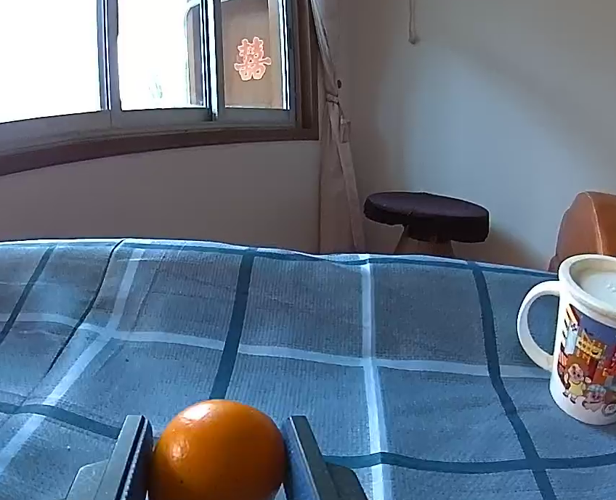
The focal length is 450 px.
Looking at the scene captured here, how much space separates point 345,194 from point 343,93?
574 millimetres

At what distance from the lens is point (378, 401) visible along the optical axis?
0.279m

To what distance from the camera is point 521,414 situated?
0.899 feet

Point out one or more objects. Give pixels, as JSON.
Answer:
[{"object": "white cartoon mug", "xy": [600, 336]}]

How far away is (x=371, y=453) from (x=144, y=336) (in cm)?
19.8

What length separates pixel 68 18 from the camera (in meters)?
1.199

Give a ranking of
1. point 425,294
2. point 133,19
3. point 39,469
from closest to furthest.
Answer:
point 39,469 → point 425,294 → point 133,19

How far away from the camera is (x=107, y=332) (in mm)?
328

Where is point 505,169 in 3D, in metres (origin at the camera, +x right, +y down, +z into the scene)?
(1.060, -0.446, 2.180)

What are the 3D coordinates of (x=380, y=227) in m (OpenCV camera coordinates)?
(0.396, -0.127, 2.416)

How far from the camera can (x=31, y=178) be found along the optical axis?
111.4 centimetres

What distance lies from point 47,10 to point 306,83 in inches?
55.04

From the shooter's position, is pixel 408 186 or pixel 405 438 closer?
pixel 405 438

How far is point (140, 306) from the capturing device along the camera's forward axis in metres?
0.350

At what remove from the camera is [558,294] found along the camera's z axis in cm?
29.3

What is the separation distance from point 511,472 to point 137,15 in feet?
5.754

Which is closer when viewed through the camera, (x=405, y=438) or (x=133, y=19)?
(x=405, y=438)

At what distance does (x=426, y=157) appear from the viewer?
2.406m
